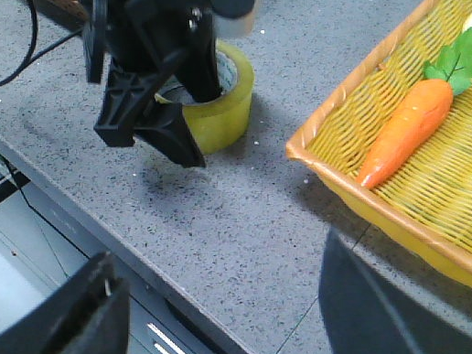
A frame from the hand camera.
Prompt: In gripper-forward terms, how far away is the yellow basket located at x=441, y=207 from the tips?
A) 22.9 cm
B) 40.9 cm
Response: A

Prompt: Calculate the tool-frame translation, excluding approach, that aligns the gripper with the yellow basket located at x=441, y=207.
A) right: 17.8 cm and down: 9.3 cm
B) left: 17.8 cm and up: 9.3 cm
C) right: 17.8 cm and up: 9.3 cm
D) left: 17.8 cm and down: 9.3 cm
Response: A

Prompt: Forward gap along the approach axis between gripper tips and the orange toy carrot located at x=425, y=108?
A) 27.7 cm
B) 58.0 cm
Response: A

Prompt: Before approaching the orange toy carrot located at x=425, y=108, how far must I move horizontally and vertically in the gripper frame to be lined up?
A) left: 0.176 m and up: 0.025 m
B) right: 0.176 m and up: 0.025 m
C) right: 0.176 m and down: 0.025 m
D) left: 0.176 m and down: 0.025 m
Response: C

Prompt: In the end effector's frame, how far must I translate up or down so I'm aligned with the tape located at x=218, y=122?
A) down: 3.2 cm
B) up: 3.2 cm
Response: A

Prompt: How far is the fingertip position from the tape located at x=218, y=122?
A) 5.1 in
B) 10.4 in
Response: B

